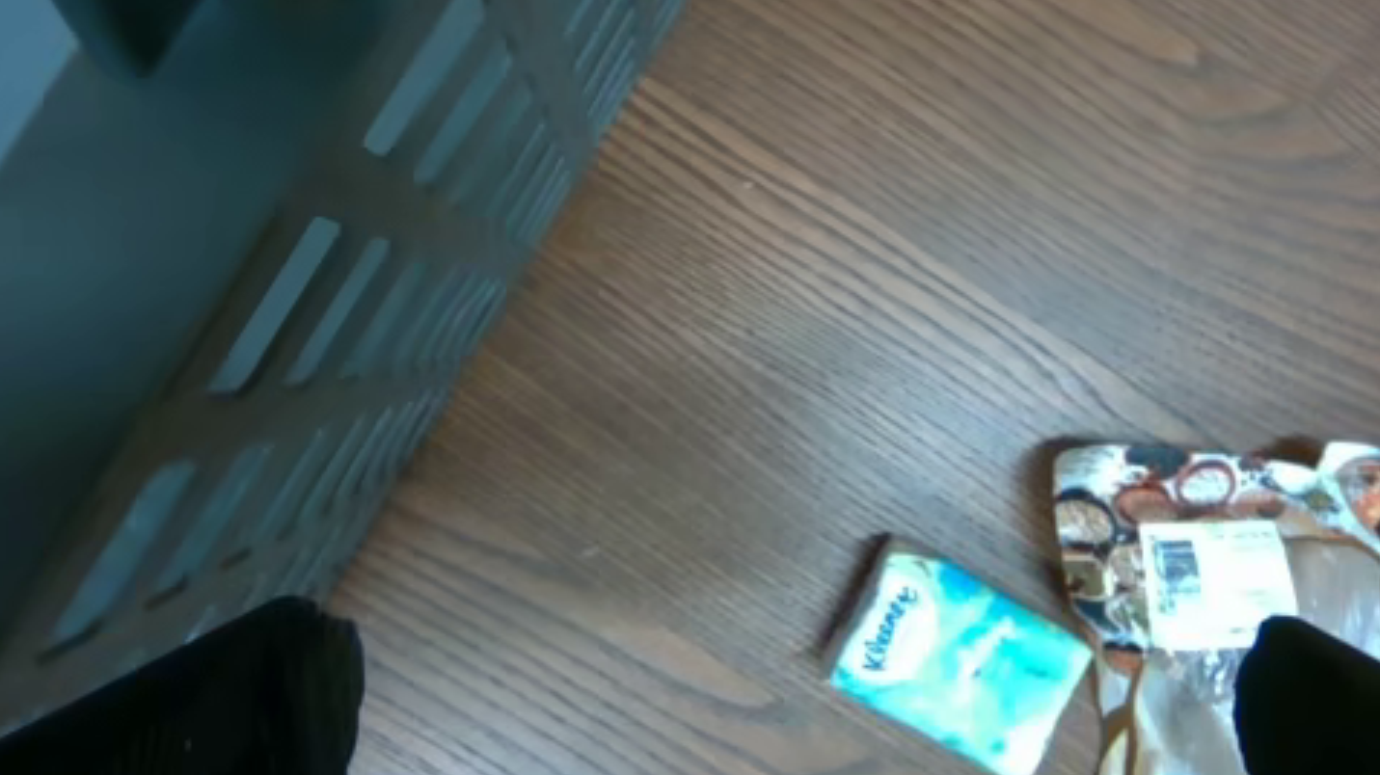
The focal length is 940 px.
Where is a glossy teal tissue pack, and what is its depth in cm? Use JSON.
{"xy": [947, 654], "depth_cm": 30.5}
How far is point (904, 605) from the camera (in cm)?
30.6
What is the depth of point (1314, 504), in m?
0.322
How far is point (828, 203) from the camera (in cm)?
34.2
